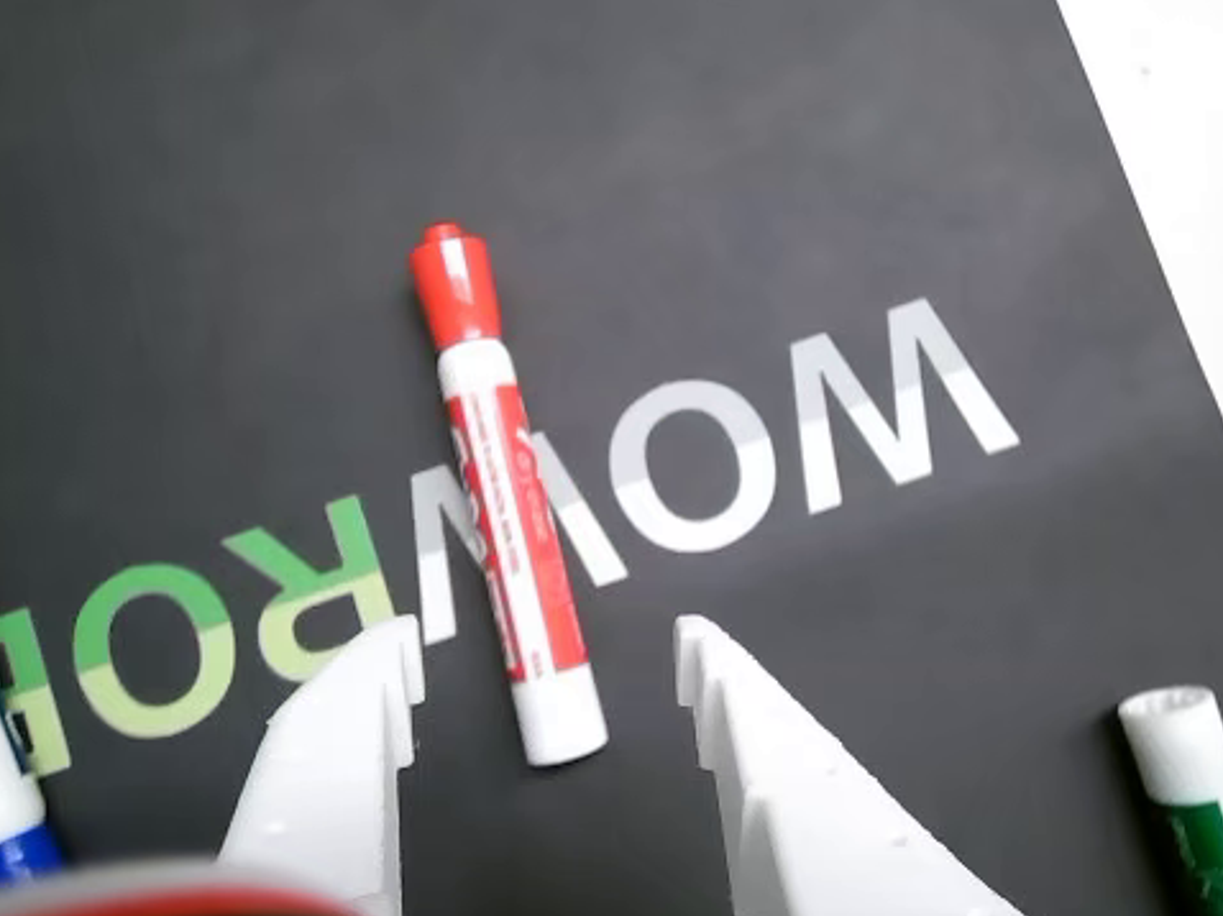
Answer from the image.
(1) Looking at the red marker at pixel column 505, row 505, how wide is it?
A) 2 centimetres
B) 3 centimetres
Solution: A)
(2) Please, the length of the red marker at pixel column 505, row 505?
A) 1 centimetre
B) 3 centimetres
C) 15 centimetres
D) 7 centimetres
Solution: C)
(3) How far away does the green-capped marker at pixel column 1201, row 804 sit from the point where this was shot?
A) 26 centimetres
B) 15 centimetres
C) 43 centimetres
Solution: B)
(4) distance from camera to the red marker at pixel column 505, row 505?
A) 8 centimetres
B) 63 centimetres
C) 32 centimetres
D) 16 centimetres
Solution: D)
